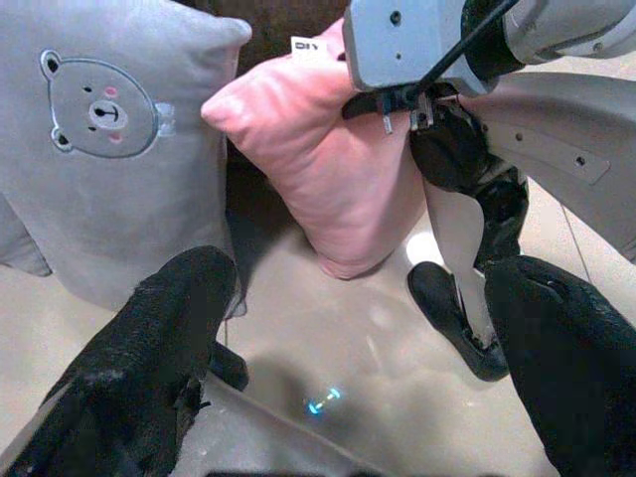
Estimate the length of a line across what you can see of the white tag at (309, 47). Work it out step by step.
Physical span ≈ 2.8 cm
Endpoints: (291, 47), (326, 47)
Span in pixels = 326 − 291 = 35 px
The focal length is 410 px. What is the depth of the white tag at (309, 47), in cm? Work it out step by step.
Depth = focal length × physical span ÷ span in pixels = 410 × 2.8 ÷ 35 = 32.8 cm
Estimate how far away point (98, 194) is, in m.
0.361
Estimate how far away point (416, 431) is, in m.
0.607
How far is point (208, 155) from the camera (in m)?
0.390
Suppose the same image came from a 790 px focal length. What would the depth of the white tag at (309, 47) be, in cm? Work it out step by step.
Depth = focal length × physical span ÷ span in pixels = 790 × 2.8 ÷ 35 = 63.2 cm
